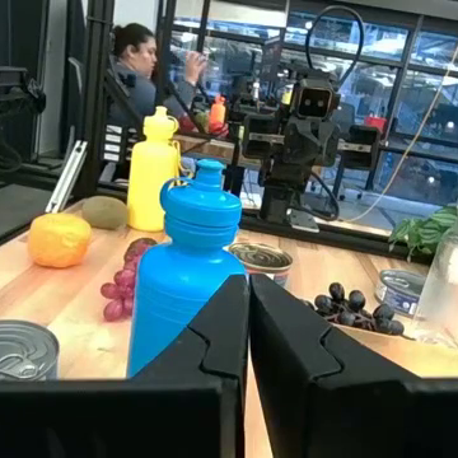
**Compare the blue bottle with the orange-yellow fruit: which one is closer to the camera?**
The blue bottle

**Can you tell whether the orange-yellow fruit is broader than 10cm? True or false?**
False

